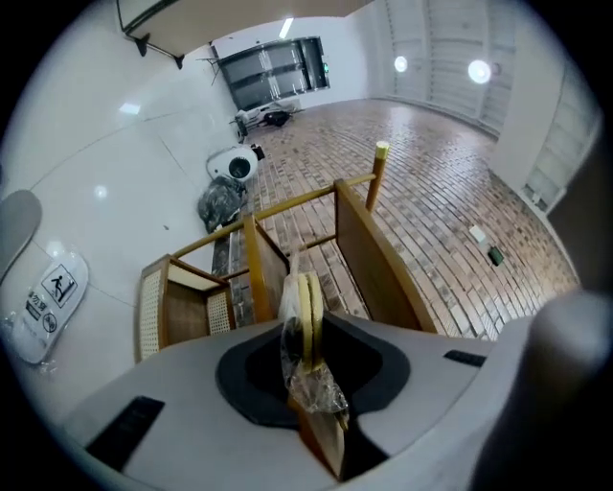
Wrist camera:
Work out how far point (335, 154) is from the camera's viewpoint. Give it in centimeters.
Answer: 119.5 centimeters.
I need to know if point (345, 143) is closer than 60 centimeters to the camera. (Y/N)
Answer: N.
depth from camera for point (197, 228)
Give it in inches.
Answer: 28.0 inches.
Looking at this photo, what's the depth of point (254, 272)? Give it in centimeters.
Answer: 23.6 centimeters.
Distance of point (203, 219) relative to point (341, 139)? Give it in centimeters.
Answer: 157.7 centimeters.
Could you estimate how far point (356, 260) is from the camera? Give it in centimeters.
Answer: 37.2 centimeters.
